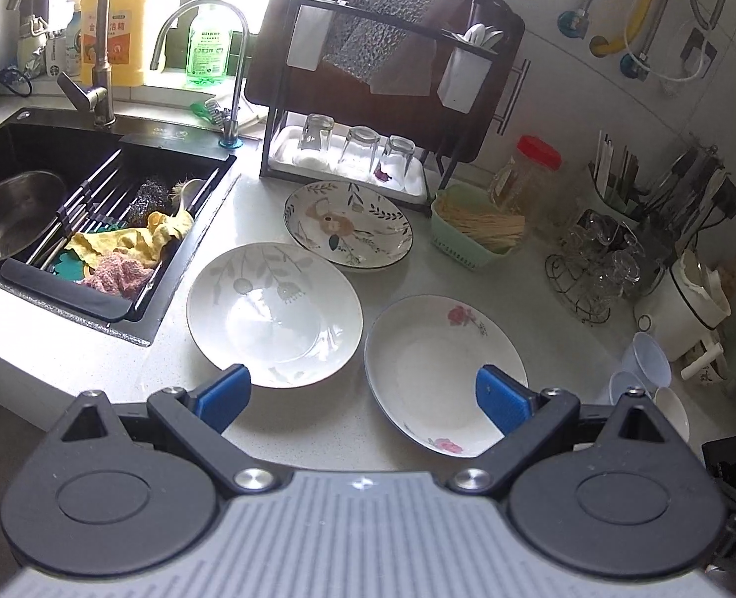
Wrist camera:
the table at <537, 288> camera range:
593 mm
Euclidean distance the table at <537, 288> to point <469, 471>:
599 mm
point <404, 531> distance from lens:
48 mm
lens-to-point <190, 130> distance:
600 mm
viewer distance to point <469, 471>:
63 mm
